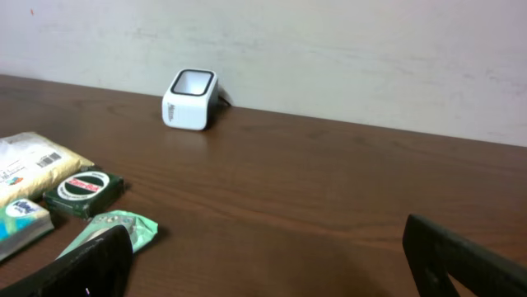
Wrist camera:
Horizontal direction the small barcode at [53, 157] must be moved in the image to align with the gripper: right.
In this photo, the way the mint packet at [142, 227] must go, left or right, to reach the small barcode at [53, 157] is left.
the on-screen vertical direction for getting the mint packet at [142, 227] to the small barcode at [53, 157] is up
